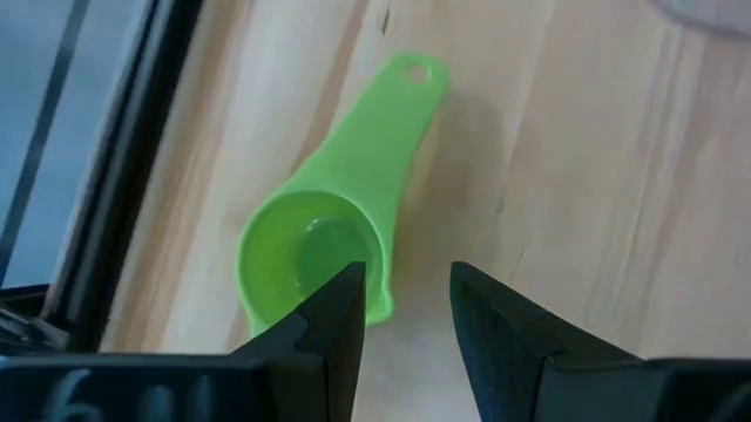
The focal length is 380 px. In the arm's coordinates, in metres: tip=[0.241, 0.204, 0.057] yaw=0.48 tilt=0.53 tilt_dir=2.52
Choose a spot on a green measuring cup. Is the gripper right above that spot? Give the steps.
Green measuring cup: pixel (313, 249)
Going straight down, the gripper lands at: (438, 272)
Offset right in the image ≈ -0.054 m
Offset up in the image ≈ 0.010 m
Image right, in the arm's axes = (cos(yaw), sin(yaw)) = (cos(0.48), sin(0.48)) = (0.887, 0.462)
Image up, in the arm's axes = (-sin(yaw), cos(yaw)) = (-0.462, 0.887)
Move = offset right · image right + offset up · image up = -0.054 · (0.887, 0.462) + 0.010 · (-0.462, 0.887) = (-0.053, -0.016) m
Goal = tip + move = (0.241, 0.204) + (-0.053, -0.016) = (0.188, 0.188) m
Distance to move = √((-0.053)² + (-0.016)²) = 0.055 m
Lined up (within 0.02 m)? 0.055 ≥ 0.02, so no
